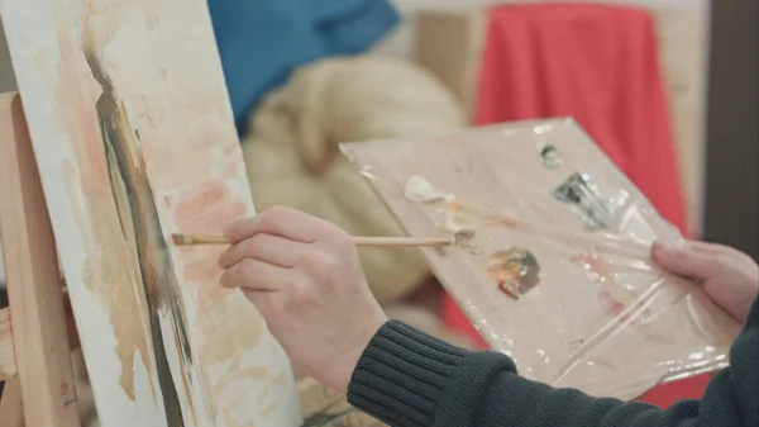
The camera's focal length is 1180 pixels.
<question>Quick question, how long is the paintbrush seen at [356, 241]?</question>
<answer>23.0 cm, roughly.</answer>
